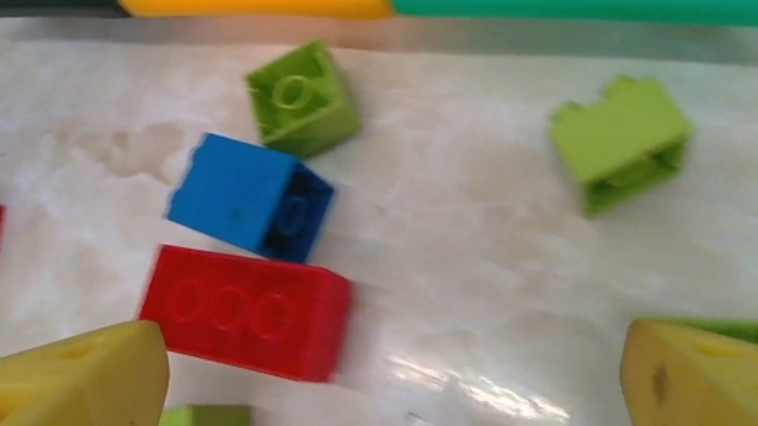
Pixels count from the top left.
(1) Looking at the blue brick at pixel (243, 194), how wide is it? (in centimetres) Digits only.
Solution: 3.1
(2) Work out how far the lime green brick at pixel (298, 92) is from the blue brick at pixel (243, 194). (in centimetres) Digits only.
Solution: 4.6
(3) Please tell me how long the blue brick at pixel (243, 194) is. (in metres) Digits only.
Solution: 0.048
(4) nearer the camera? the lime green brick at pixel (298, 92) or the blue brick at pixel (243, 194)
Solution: blue brick
